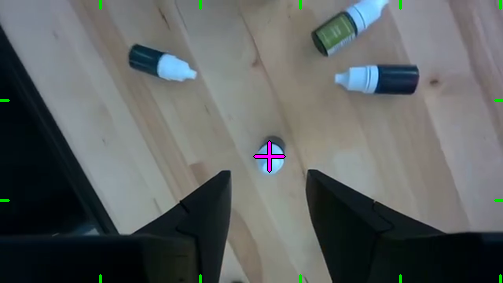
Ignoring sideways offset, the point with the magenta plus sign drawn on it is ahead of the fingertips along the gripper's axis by 48 mm.
